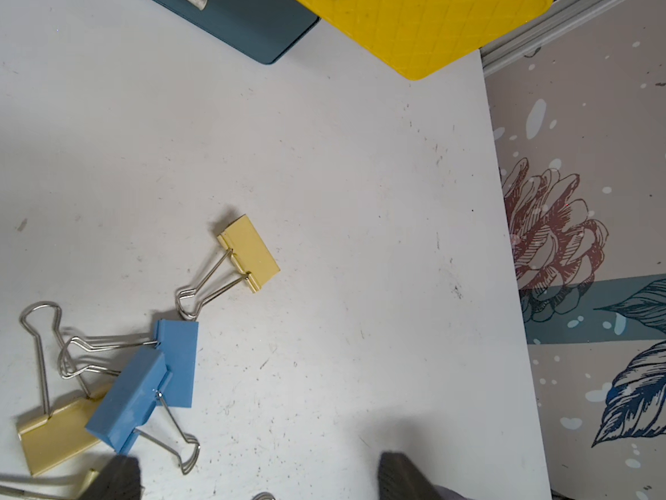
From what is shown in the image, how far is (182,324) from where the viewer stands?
23.9 cm

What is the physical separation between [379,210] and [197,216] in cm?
22.9

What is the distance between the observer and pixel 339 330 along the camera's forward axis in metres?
0.367

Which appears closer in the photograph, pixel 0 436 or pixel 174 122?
pixel 0 436

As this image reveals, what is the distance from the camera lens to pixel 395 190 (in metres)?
0.481

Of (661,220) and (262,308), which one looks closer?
(262,308)

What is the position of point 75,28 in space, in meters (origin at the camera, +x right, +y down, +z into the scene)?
(-0.176, -0.143, 0.235)

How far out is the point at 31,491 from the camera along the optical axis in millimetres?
176

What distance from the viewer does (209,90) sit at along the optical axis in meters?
0.309

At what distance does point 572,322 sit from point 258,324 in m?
0.589

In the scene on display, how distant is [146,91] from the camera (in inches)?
10.46

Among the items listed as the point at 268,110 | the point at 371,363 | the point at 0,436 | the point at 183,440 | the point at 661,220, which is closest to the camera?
the point at 0,436

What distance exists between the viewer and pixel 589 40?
72.9 cm

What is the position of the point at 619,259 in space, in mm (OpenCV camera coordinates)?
(417, 14, 668)

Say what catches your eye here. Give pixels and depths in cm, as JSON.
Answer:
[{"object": "yellow clip", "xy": [56, 440], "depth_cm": 17.7}]

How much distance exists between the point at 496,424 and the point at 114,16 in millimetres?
592

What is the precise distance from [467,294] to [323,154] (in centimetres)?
28.3

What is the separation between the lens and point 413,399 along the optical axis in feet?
1.402
